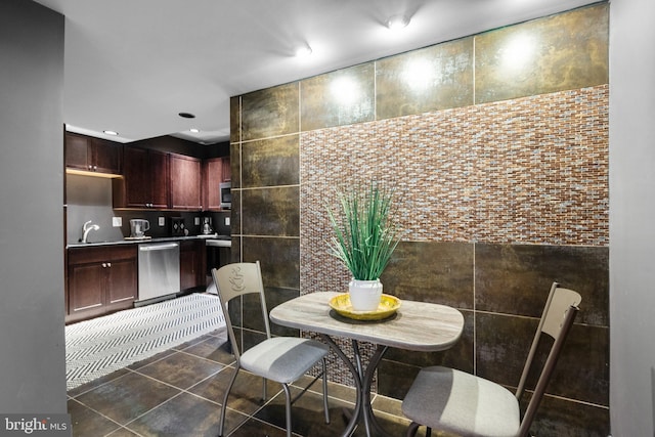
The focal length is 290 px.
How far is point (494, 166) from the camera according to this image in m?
1.71

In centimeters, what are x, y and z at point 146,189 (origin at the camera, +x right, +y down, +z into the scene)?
(-275, -44, 446)

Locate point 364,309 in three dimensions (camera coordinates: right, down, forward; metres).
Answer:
(0.18, 0.44, 1.42)

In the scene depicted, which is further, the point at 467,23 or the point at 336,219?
the point at 336,219

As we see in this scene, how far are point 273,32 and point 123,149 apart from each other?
3.61m

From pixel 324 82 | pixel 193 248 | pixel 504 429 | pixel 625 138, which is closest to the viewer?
pixel 504 429

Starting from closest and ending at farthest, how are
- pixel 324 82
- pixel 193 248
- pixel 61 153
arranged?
pixel 61 153 → pixel 324 82 → pixel 193 248

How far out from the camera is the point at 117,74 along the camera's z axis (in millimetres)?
2236

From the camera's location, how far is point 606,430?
152cm

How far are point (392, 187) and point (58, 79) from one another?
6.53 ft

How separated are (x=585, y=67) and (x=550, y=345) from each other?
4.91 ft

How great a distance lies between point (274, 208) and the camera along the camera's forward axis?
246 cm

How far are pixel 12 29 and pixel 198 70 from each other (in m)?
0.98

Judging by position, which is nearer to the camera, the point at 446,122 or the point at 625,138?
the point at 625,138

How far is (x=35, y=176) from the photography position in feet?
4.83

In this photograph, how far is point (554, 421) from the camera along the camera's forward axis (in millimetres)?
1604

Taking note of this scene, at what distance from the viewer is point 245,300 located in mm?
2611

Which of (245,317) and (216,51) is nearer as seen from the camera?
(216,51)

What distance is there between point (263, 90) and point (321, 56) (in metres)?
0.72

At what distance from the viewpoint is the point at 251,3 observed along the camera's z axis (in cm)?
153

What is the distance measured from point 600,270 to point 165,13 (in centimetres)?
267

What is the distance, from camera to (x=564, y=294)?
127 centimetres

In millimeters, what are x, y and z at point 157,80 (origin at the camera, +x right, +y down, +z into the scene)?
(-1361, -1103, 2346)
